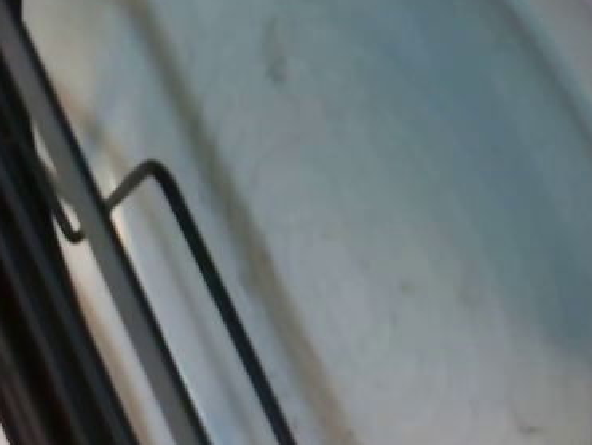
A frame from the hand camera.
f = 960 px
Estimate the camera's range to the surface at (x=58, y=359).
10.4 in

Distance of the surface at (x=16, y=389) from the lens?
10.7 in

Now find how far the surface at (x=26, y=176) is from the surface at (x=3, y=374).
2.2 in

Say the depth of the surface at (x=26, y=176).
10.5 in

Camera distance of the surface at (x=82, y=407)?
10.4 in

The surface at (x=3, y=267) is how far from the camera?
10.6 in

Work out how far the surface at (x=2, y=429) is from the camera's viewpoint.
10.9 in

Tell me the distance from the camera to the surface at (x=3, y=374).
10.7 in

